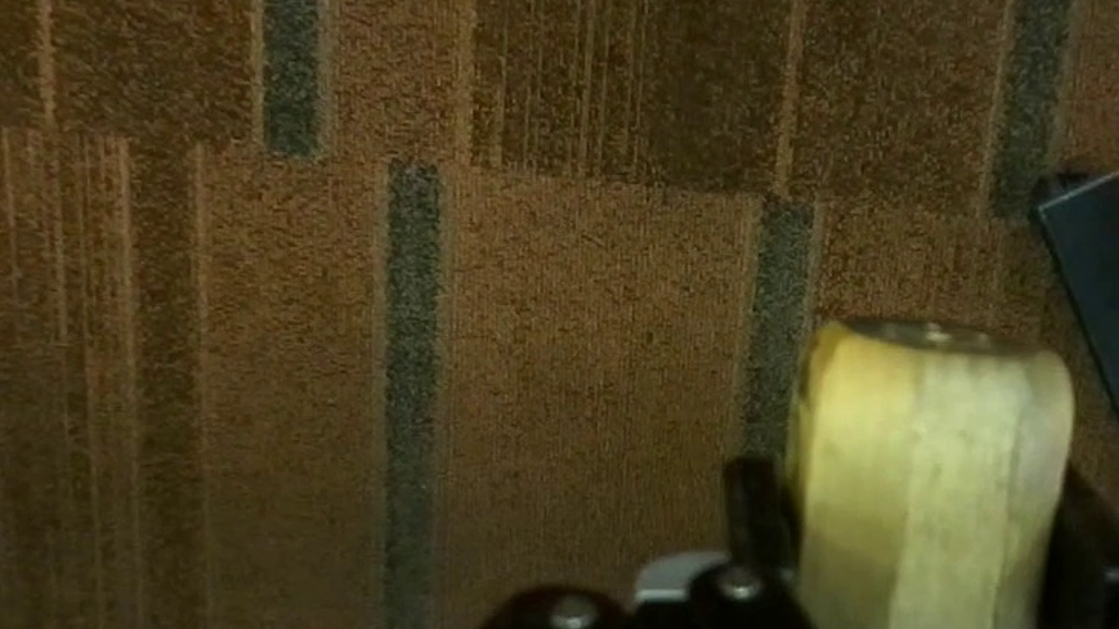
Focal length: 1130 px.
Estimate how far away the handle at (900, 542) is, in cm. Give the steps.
Actual span ~ 3.2 cm
Edges: (798, 524), (1043, 567)
Span in the image = sqrt((1043 - 798)**2 + (567 - 524)**2) = 249 px
Distance from the camera = focal length * actual span / span in the image = 1130 * 3.2 / 249 = 14.5 cm
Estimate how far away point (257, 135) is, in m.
0.99
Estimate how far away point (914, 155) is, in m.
0.99
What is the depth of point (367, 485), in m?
1.07
